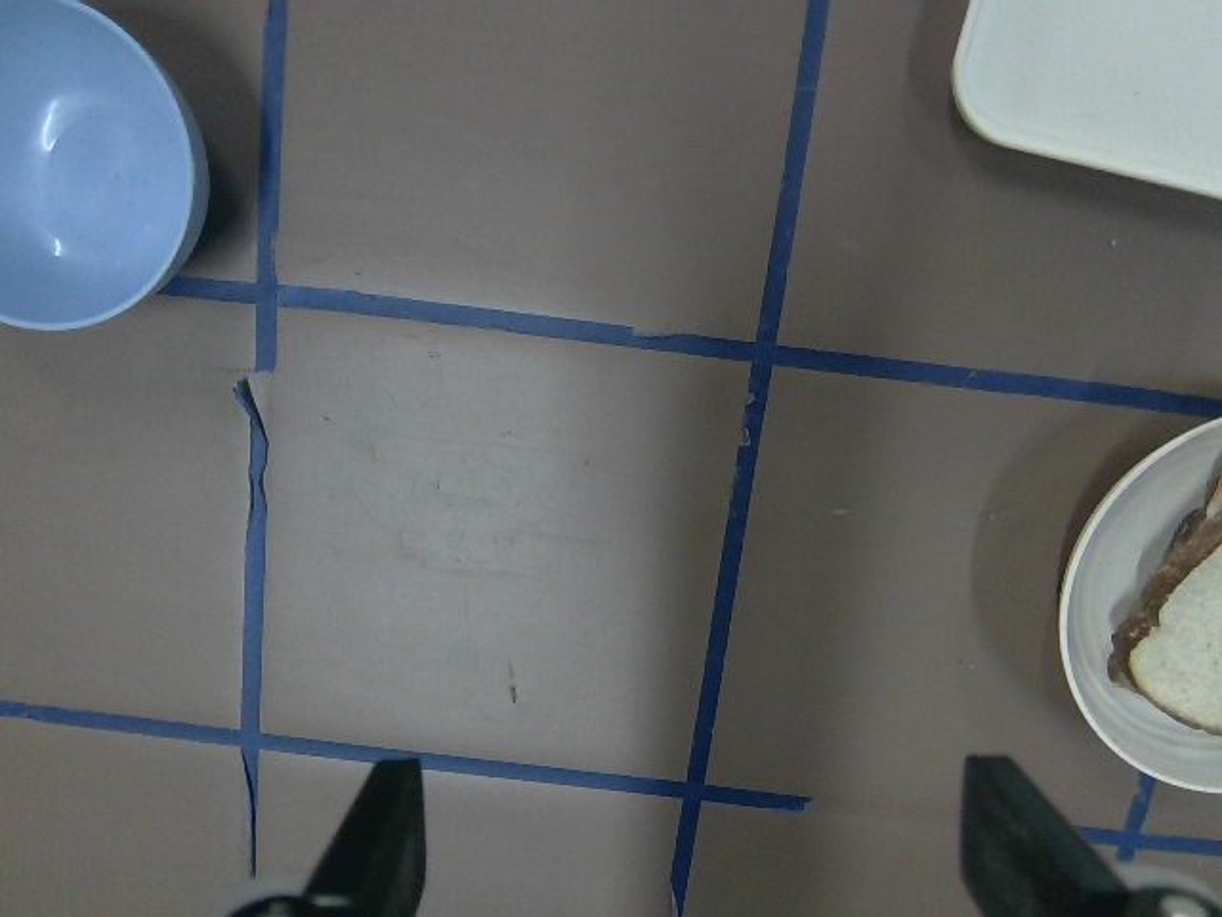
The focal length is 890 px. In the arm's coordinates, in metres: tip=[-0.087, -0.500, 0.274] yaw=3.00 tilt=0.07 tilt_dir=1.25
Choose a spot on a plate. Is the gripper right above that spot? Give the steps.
Plate: pixel (1127, 535)
Going straight down, the gripper lands at: (652, 471)
Error right in the image ≈ 0.235 m
Error up in the image ≈ -0.035 m
Image right, in the arm's axes = (cos(yaw), sin(yaw)) = (cos(3.00), sin(3.00)) = (-0.990, 0.141)
Image up, in the arm's axes = (-sin(yaw), cos(yaw)) = (-0.141, -0.990)
Move = error right * image right + error up * image up = 0.235 * (-0.990, 0.141) + (-0.035) * (-0.141, -0.990) = (-0.228, 0.068) m
Target = tip + move = (-0.087, -0.500) + (-0.228, 0.068) = (-0.315, -0.432) m
Length of the move = sqrt((-0.228)^2 + 0.068^2) = 0.238 m
Lined up (within 0.02 m)? 0.238 >= 0.02, so no
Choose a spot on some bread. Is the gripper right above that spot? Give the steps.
Bread: pixel (1169, 644)
Going straight down, the gripper lands at: (652, 471)
Error right in the image ≈ 0.248 m
Error up in the image ≈ -0.084 m
Image right, in the arm's axes = (cos(yaw), sin(yaw)) = (cos(3.00), sin(3.00)) = (-0.990, 0.141)
Image up, in the arm's axes = (-sin(yaw), cos(yaw)) = (-0.141, -0.990)
Move = error right * image right + error up * image up = 0.248 * (-0.990, 0.141) + (-0.084) * (-0.141, -0.990) = (-0.234, 0.118) m
Target = tip + move = (-0.087, -0.500) + (-0.234, 0.118) = (-0.321, -0.382) m
Length of the move = sqrt((-0.234)^2 + 0.118^2) = 0.262 m
Lined up (within 0.02 m)? 0.262 >= 0.02, so no
